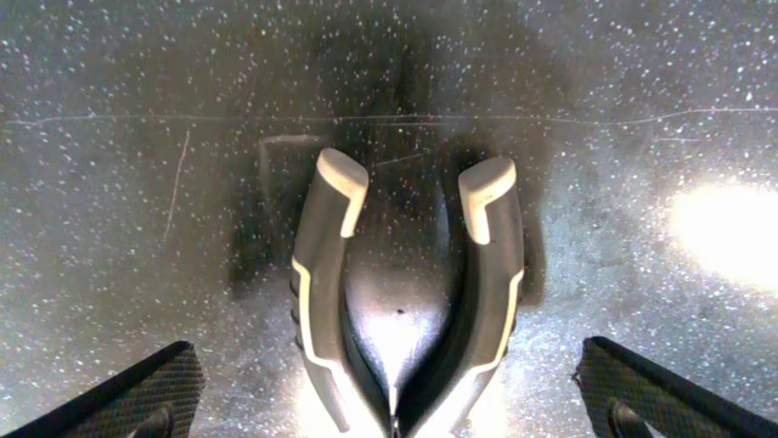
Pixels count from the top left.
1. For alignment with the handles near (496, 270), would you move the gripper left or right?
right
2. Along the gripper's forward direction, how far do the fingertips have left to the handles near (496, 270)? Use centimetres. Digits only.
0.8
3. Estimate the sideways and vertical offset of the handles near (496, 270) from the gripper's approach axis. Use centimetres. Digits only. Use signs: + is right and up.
(2.6, 2.3)
